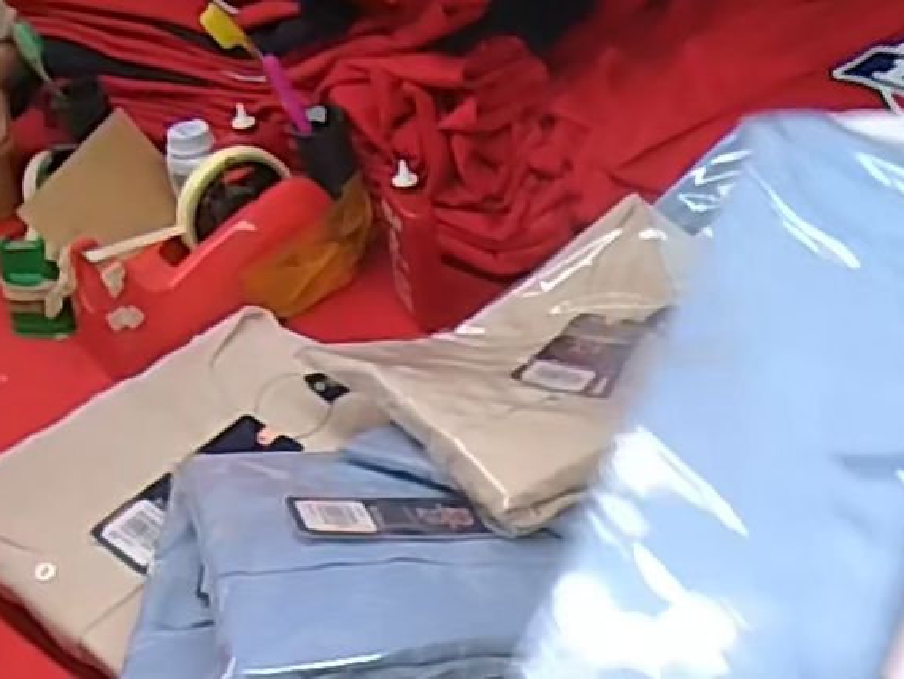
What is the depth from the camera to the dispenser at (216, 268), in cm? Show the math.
Edges: (75, 290), (327, 208)
Actual size across the line of sight ≈ 18.5 cm
Size in the image = √((327 - 75)² + (290 - 208)²) = 265 px
Focal length ≈ 1090 px
Distance from the camera = focal length · actual size / size in the image = 1090 · 18.5 / 265 = 76.1 cm
